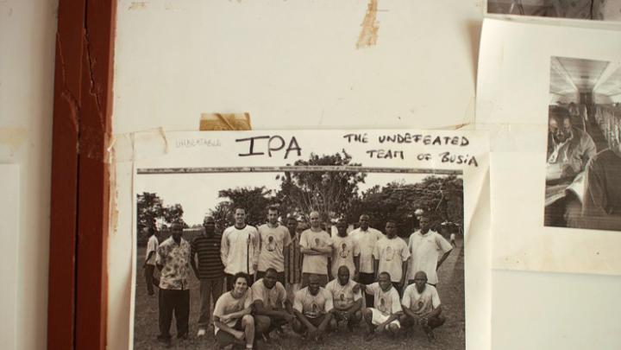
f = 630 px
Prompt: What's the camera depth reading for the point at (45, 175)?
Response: 0.522 meters

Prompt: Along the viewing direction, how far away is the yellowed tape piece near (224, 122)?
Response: 0.525 meters

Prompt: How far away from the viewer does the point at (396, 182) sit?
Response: 0.525 meters

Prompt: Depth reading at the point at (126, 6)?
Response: 0.527 meters

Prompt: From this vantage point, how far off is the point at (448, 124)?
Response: 0.528 meters

